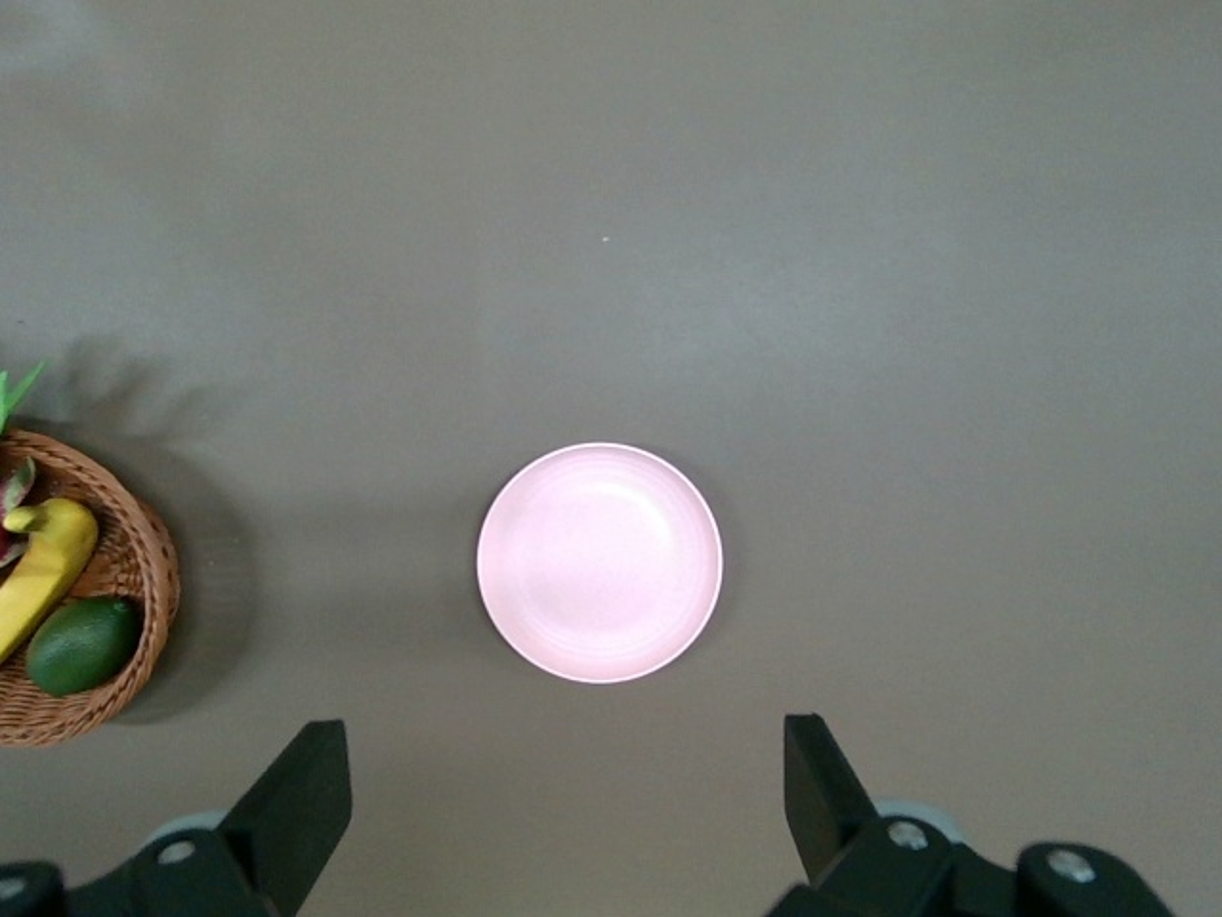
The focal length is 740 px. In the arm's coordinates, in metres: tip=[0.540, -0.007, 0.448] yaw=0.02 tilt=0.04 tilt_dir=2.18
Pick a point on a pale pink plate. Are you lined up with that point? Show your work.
Pale pink plate: pixel (600, 562)
Going straight down, the gripper lands at: (609, 490)
Error right in the image ≈ -0.008 m
Error up in the image ≈ -0.060 m
Image right, in the arm's axes = (cos(yaw), sin(yaw)) = (cos(0.02), sin(0.02)) = (1.000, 0.020)
Image up, in the arm's axes = (-sin(yaw), cos(yaw)) = (-0.020, 1.000)
Move = error right × image right + error up × image up = -0.008 × (1.000, 0.020) + (-0.060) × (-0.020, 1.000) = (-0.007, -0.060) m
New position = tip + move = (0.540, -0.007) + (-0.007, -0.060) = (0.533, -0.067) m
Length of the move = √((-0.007)² + (-0.060)²) = 0.060 m
Lined up (within 0.02 m)? 0.060 ≥ 0.02, so no
